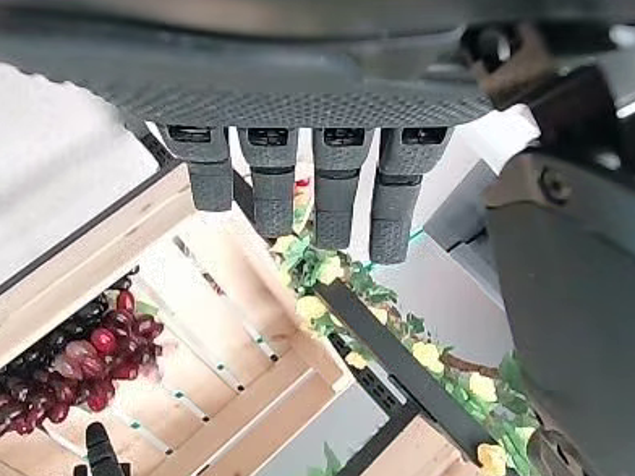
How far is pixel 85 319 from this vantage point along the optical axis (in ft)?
1.88

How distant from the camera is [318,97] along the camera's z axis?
0.07 m

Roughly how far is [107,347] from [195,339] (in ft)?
0.53

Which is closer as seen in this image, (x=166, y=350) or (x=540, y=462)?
(x=540, y=462)

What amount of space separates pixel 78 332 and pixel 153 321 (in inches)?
4.15

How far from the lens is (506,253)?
7.4 cm

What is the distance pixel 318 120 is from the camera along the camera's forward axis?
0.08 meters

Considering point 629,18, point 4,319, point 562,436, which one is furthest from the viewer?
point 4,319

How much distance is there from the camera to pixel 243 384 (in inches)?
31.59

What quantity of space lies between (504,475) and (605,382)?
1.628 ft

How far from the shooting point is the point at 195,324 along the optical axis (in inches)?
28.02

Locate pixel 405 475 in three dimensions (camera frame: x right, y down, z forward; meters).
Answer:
(0.089, 0.239, 0.482)

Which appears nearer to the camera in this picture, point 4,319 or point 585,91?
point 585,91

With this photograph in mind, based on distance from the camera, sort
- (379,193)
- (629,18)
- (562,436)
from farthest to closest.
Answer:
(379,193) > (562,436) > (629,18)

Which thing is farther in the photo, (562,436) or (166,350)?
(166,350)

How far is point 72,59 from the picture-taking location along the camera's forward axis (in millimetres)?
58

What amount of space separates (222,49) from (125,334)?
61.1 centimetres

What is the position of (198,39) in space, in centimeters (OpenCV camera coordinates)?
(-1.3, -2.1, 5.5)

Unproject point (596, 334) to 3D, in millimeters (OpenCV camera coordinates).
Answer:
(35, 12, 63)

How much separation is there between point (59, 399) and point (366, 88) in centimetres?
60.2

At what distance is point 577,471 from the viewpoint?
0.08 meters

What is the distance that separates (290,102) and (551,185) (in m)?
0.04

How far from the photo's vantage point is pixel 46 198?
873 mm
